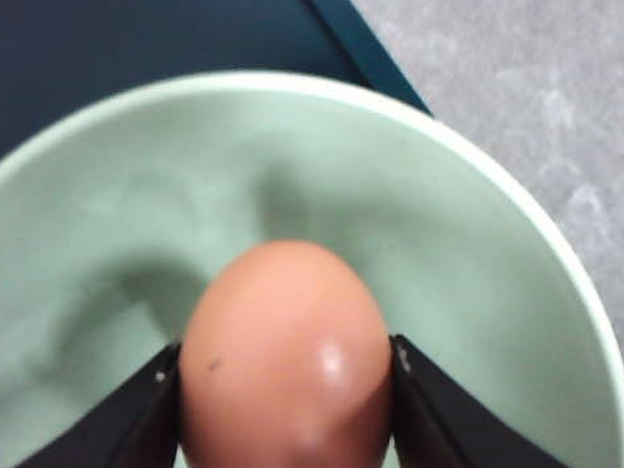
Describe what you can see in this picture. A brown egg sits between two dark gripper fingers above a pale green dish, with a dark blue flat-edged object and a mottled grey surface behind it.
How far does point (x=554, y=182) lie from the point of view of this shot? I need it in m. A rough figure will do. Return JSON. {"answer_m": 0.18}
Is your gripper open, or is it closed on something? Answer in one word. Closed
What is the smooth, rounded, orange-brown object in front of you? It looks like a brown egg.
